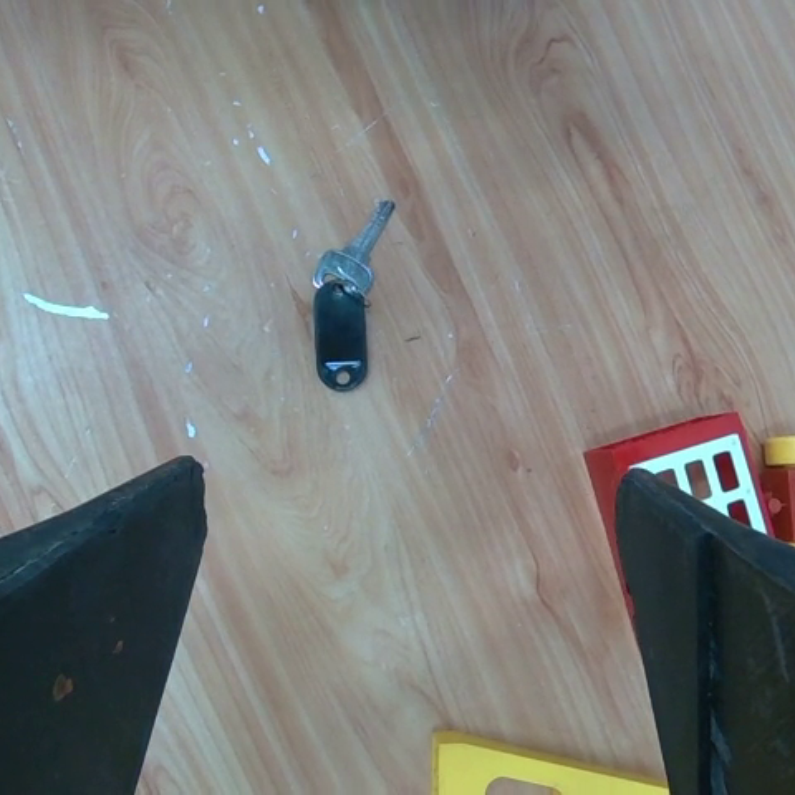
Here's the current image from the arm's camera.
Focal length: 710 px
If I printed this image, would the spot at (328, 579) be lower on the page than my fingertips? yes
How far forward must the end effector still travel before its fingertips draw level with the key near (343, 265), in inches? roughly 6.4 in
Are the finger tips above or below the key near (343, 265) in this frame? below
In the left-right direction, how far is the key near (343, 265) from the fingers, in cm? 3.6 cm left
